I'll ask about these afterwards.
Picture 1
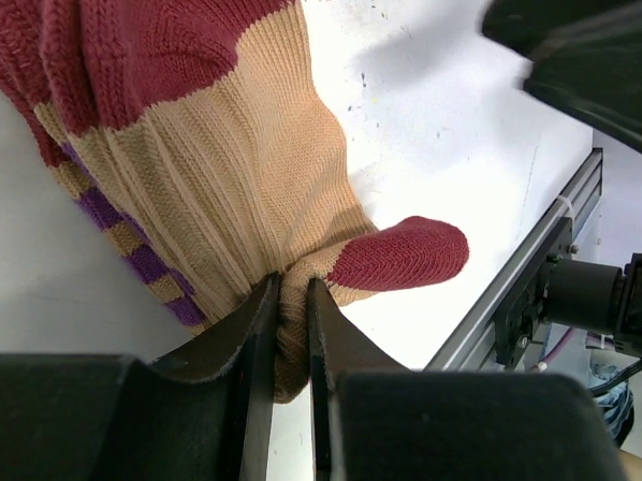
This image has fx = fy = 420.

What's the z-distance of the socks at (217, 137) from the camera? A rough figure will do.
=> The distance from the camera to the socks at (217, 137) is 12 cm.
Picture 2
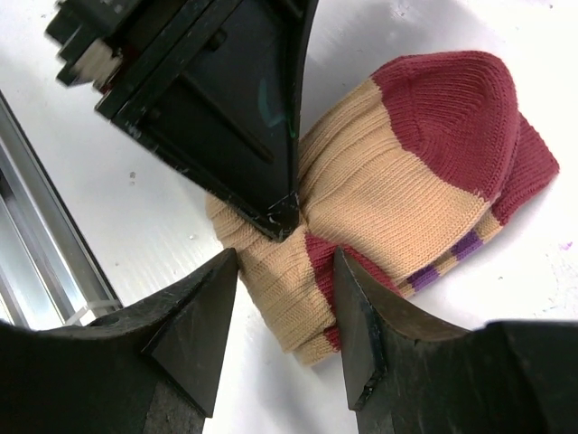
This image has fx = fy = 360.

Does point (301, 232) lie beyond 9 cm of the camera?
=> yes
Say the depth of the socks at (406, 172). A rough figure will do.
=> The socks at (406, 172) has a depth from the camera of 14 cm.
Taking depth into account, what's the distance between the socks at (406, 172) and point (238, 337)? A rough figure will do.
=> Point (238, 337) lies at a distance from the socks at (406, 172) of about 11 cm.
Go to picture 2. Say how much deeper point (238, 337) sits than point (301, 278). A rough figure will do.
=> Measured from the camera, point (238, 337) sits behind point (301, 278) by 3 cm.
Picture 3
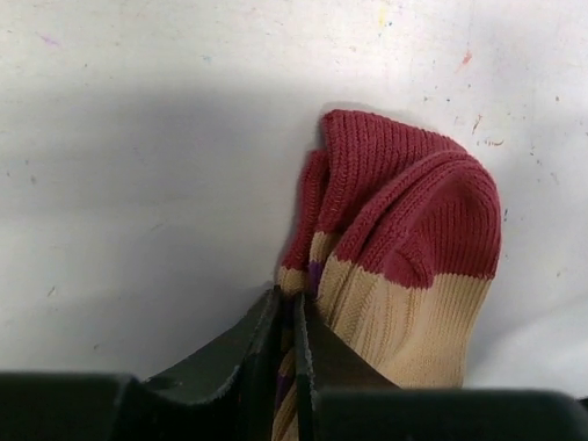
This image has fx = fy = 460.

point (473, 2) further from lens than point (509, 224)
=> no
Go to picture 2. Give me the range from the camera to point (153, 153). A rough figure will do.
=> Measured from the camera, point (153, 153) is 10 cm away.
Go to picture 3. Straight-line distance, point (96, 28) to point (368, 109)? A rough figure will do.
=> The distance from point (96, 28) to point (368, 109) is 9 cm.
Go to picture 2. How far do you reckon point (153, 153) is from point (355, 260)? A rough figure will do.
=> The Euclidean distance from point (153, 153) to point (355, 260) measures 8 cm.
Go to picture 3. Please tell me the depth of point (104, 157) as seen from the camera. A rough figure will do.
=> The camera is separated from point (104, 157) by 12 cm.
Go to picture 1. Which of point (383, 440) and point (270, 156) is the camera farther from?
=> Given point (383, 440) and point (270, 156), the farther one from the lens is point (270, 156).
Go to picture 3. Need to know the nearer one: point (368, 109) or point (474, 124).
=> Between point (368, 109) and point (474, 124), the one closer to the camera is point (368, 109).
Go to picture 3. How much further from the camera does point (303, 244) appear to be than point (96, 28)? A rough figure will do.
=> From the camera, point (303, 244) is more distant than point (96, 28) by 4 cm.
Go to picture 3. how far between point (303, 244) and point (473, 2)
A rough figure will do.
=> The vector from point (303, 244) to point (473, 2) has a length of 12 cm.
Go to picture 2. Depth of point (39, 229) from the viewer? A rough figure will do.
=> The distance from the camera to point (39, 229) is 21 cm.
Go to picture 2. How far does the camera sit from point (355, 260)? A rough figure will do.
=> From where the picture was taken, point (355, 260) is about 13 cm away.
